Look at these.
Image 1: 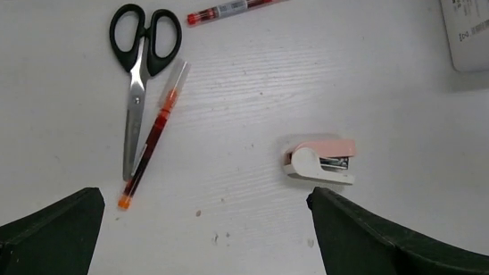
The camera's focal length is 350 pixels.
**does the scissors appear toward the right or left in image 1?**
Left.

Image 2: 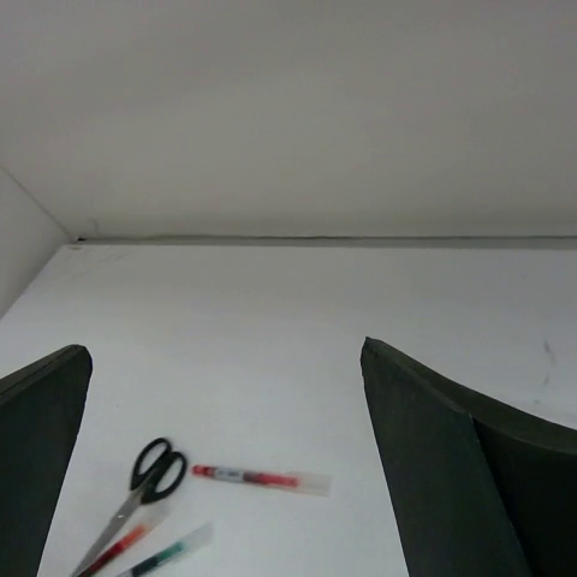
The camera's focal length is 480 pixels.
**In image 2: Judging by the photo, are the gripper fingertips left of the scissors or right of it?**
Right.

